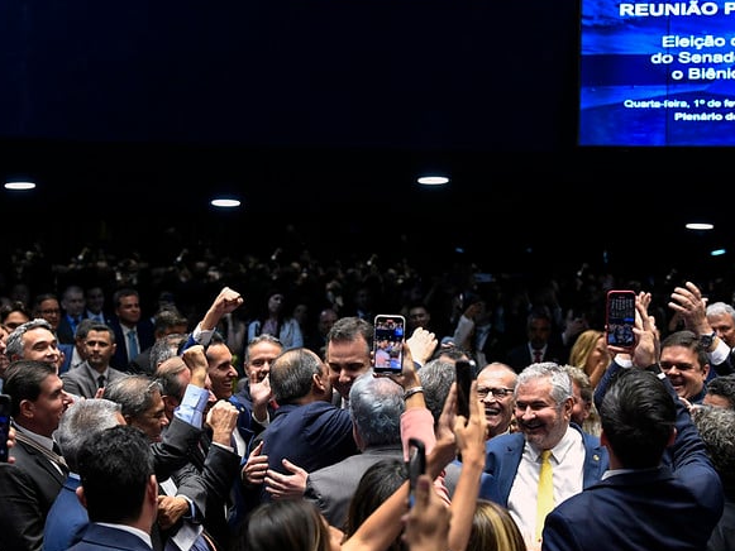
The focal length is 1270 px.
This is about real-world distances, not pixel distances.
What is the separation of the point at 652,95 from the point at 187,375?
588 centimetres

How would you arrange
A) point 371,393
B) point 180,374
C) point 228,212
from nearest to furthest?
point 371,393, point 180,374, point 228,212

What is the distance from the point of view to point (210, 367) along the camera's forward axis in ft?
21.4

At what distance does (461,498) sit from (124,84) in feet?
27.4

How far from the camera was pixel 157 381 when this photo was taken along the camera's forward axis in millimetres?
5219

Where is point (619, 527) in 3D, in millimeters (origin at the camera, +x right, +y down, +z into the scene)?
(763, 765, 3846)

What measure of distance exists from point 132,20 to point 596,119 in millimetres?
3906

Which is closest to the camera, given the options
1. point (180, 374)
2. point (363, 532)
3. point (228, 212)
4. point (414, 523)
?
point (414, 523)

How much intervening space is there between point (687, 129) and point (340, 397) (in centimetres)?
494

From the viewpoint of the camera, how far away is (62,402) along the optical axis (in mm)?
5197

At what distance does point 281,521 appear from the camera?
9.36ft

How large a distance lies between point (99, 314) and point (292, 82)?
2909 millimetres

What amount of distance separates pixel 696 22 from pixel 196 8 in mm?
4094

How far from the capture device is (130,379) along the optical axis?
5.14m

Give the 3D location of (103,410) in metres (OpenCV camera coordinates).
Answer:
(-0.97, 0.49, 4.62)

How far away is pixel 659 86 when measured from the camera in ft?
34.1

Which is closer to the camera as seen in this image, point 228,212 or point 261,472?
point 261,472

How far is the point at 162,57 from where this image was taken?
1053cm

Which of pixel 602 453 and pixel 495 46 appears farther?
pixel 495 46

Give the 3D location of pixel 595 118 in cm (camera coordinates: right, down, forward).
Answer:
(186, -129, 1038)

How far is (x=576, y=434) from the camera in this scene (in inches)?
205

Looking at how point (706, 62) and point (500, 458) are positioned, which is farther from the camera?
point (706, 62)

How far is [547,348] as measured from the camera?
36.8 ft
